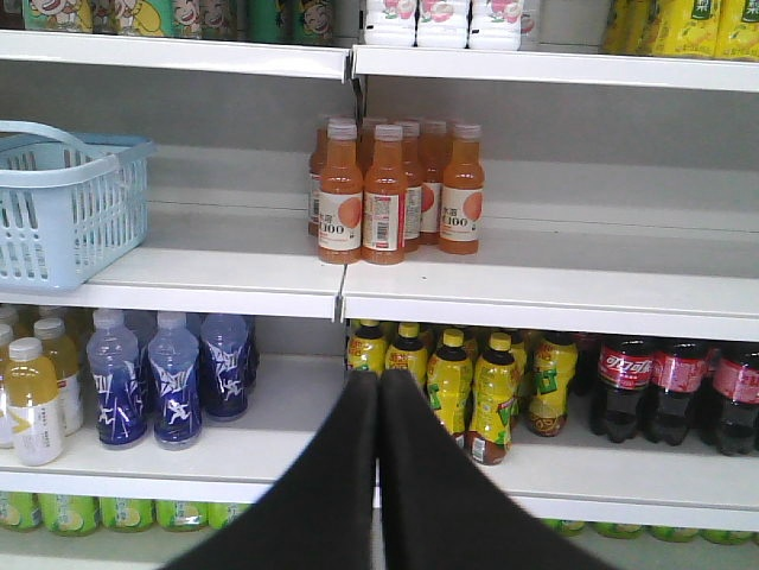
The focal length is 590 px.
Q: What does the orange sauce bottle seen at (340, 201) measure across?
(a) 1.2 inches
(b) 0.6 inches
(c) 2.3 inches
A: (c)
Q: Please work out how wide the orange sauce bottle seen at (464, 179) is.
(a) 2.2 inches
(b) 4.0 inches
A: (a)
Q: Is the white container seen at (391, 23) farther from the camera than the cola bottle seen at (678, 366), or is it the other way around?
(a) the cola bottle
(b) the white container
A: (a)
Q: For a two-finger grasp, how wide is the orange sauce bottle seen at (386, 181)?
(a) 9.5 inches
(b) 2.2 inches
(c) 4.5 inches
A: (b)
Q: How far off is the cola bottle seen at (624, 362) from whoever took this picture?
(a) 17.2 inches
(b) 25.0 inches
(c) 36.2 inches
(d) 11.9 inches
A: (c)
